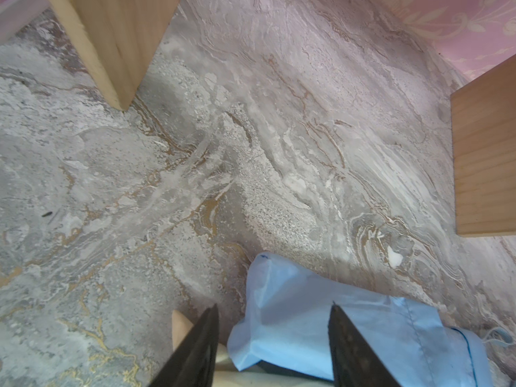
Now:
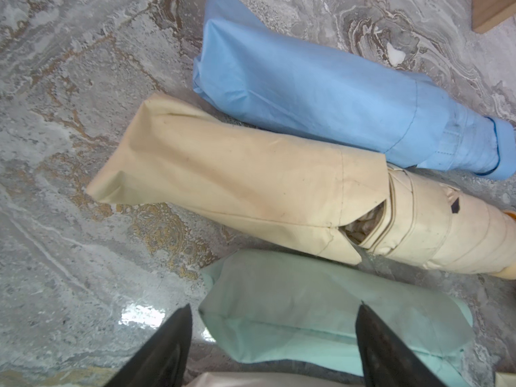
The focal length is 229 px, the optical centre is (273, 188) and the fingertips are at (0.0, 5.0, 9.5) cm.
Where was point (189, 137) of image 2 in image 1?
out of view
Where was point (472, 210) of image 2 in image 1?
out of view
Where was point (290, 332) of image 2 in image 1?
out of view
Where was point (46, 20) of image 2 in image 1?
[98, 227]
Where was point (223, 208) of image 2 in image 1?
out of view
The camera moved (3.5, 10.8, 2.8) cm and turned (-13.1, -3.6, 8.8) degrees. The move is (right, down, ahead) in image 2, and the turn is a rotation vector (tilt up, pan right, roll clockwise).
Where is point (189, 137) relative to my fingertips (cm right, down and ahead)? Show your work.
Match in image 1: out of view, so can't triangulate
Depth by eye: about 12.1 cm
Right of the camera: about -4.5 cm
Down from the camera: about -2.5 cm
From the fingertips = (right, down, depth) - fingertips = (-4.5, -2.5, 12.1) - (0.0, 5.0, 9.5) = (-4.5, -7.5, 2.6) cm
Between the fingers? no
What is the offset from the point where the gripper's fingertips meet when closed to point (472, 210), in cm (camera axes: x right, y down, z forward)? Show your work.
Match in image 1: out of view, so can't triangulate
Depth by eye: about 16.3 cm
Right of the camera = (x - centre x) * depth / focal length = (472 - 273) * 16.3 / 229 = 14.2 cm
Down from the camera = (y - centre y) * depth / focal length = (210 - 188) * 16.3 / 229 = 1.6 cm
From the fingertips = (right, down, depth) - fingertips = (14.2, 1.6, 16.3) - (0.0, 5.0, 9.5) = (14.2, -3.4, 6.8) cm
Between the fingers? no
